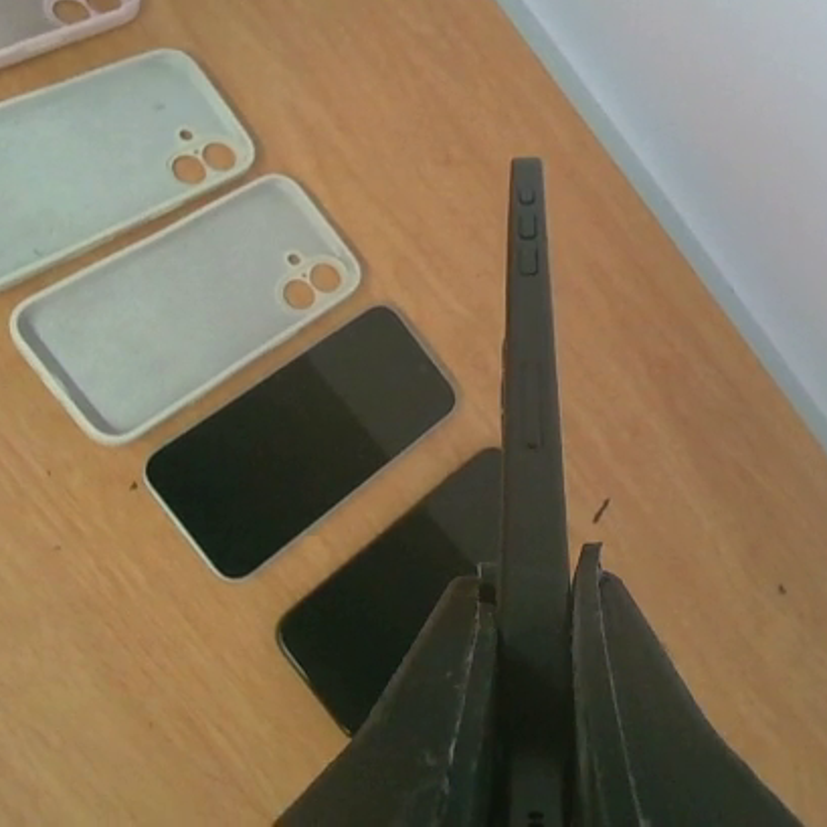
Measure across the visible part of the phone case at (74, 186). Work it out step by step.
True span ≈ 7.9 cm
Edge pixels: (37, 91), (97, 242)
Span in pixels = √((97 − 37)² + (242 − 91)²) = 162 px
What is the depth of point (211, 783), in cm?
32.7
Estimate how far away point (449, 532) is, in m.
0.401
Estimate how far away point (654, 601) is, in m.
0.453
